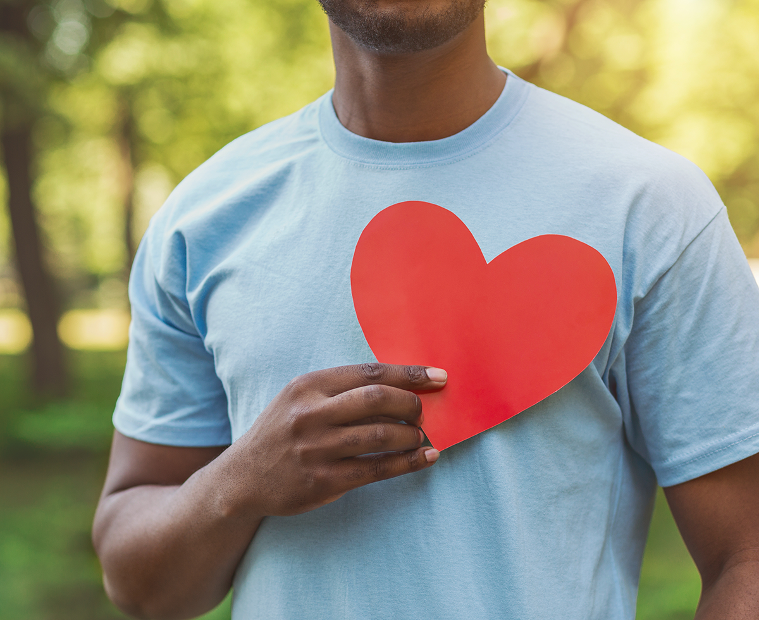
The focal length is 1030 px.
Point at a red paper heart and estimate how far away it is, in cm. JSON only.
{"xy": [478, 312], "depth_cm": 68.9}
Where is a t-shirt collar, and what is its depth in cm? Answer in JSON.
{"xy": [424, 148], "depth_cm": 71.8}
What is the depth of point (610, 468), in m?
0.703
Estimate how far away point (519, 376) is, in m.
0.677
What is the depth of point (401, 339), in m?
0.690
